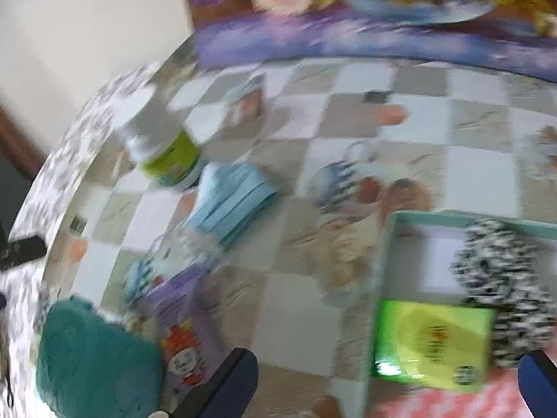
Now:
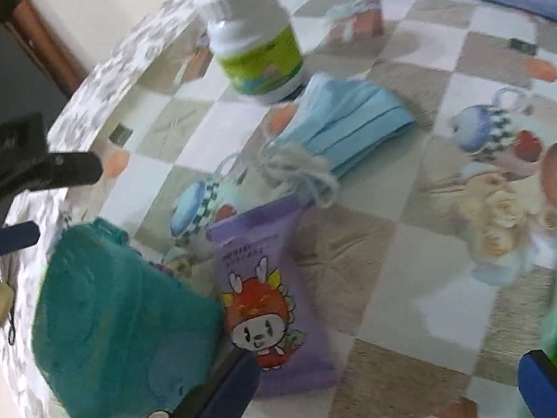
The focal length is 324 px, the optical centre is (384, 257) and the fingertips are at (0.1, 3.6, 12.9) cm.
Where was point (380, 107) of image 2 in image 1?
[250, 186]
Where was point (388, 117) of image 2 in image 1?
[256, 193]
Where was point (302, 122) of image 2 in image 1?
[198, 208]
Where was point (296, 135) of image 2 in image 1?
[195, 219]
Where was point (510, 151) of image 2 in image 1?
[353, 198]
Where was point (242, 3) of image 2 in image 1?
[145, 122]
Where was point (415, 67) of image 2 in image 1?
[284, 141]
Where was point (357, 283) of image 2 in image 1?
[246, 320]
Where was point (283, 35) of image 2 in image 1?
[179, 139]
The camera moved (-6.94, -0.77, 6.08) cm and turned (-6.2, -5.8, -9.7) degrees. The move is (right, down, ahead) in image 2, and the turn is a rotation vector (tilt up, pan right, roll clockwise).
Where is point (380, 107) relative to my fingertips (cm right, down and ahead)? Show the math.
Match in image 1: (250, 186)
Lens distortion: too large to triangulate
Depth by eye ≈ 18.5 cm
Right of the camera ≈ -0.3 cm
Down from the camera ≈ -9.3 cm
Offset = (right, down, depth) - fingertips = (-0.3, -9.3, 18.5) - (0.1, 3.6, 12.9) = (-0.4, -12.9, 5.6) cm
Is that point where the fingertips would close? no
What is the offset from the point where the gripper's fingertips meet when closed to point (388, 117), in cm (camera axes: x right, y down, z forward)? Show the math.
Match in image 1: (256, 193)
Lens distortion: too large to triangulate
Depth by eye ≈ 18.2 cm
Right of the camera ≈ 0.2 cm
Down from the camera ≈ -8.4 cm
Offset = (right, down, depth) - fingertips = (0.2, -8.4, 18.2) - (0.1, 3.6, 12.9) = (0.1, -12.0, 5.3) cm
Is that point where the fingertips would close? no
